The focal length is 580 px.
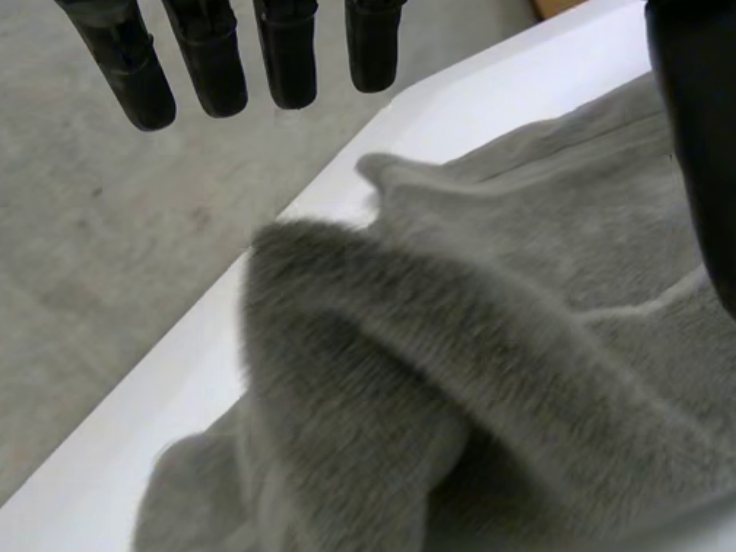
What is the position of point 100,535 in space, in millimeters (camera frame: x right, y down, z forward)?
(-176, 171, 383)

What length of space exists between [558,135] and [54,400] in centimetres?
55.4

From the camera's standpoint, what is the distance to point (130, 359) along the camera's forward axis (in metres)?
0.660

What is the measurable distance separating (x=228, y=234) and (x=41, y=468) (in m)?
0.335

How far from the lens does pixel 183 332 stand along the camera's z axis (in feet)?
2.123

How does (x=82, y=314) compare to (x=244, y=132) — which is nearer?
(x=82, y=314)

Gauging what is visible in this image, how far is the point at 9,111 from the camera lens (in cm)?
60.9

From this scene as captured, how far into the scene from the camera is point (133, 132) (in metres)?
0.693

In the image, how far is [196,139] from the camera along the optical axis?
0.744 metres

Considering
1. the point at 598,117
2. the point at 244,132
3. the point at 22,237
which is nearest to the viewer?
the point at 598,117

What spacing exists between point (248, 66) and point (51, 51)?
0.249m

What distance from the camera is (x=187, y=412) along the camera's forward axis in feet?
1.494

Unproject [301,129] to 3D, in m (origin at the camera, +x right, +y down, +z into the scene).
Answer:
(-0.098, -0.218, 0.855)

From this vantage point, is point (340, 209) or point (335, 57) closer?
point (340, 209)

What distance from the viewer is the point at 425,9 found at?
1079 mm

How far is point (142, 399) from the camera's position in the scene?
55.2 cm

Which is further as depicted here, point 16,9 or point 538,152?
point 16,9

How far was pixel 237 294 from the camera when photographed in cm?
64.2

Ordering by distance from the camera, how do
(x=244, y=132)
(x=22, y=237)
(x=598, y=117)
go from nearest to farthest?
1. (x=598, y=117)
2. (x=22, y=237)
3. (x=244, y=132)

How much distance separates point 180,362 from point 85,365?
138 millimetres

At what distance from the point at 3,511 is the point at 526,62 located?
2.367 feet

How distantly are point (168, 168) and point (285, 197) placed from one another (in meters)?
0.169

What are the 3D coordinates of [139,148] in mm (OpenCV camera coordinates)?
(-273, -153, 695)
